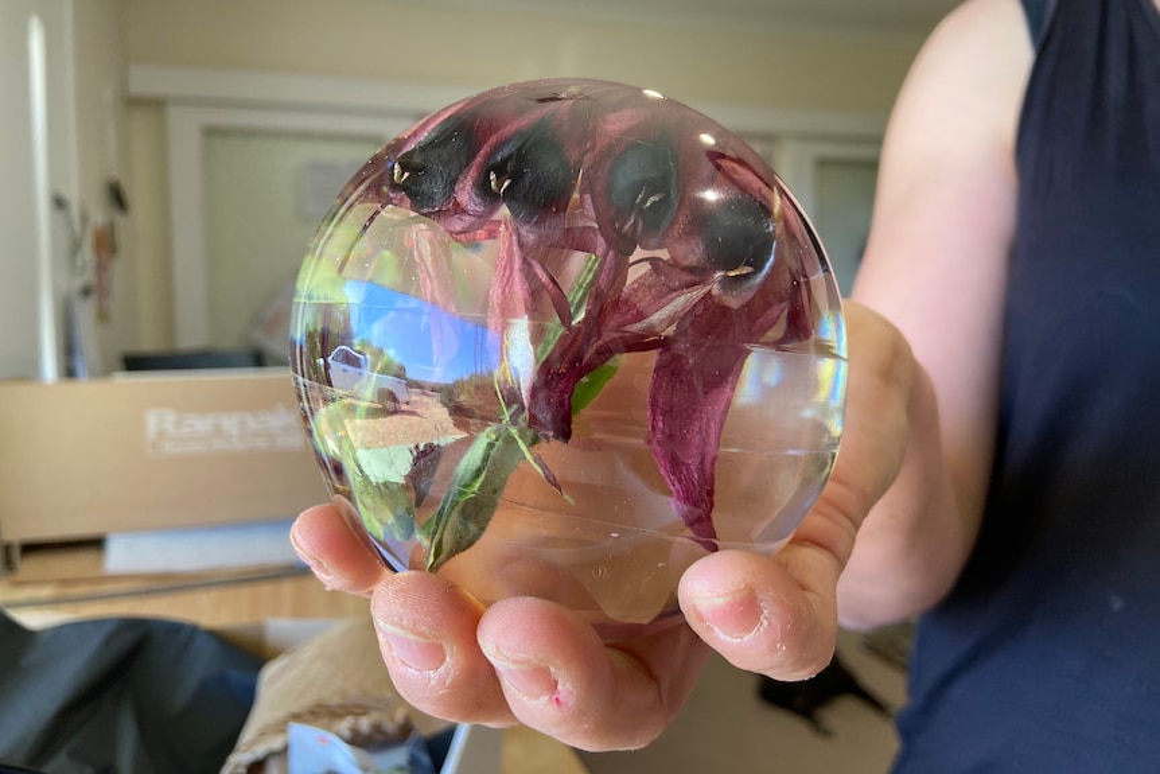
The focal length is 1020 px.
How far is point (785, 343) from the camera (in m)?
0.186
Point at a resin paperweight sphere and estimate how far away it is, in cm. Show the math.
Pixel: (569, 350)
Endpoints: (303, 265), (840, 435)
Size in pixels = sqrt((840 - 303)**2 + (435 - 265)**2) = 563 px
Real size ~ 10.0 cm
Distance = focal length * real size / size in pixels = 1020 * 10.0 / 563 = 18.1 cm
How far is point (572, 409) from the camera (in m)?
0.171
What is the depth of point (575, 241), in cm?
17.3
